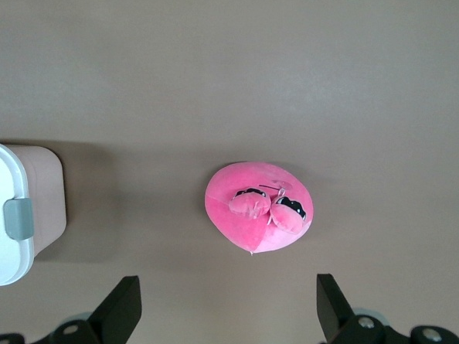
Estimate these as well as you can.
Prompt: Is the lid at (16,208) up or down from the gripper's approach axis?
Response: down

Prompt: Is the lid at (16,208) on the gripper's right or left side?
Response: left

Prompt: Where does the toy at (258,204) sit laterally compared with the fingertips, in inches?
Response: right 1.0 in

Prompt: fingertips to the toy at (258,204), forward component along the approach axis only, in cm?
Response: 25.0 cm

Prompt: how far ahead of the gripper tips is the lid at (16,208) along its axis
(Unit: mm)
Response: 290 mm

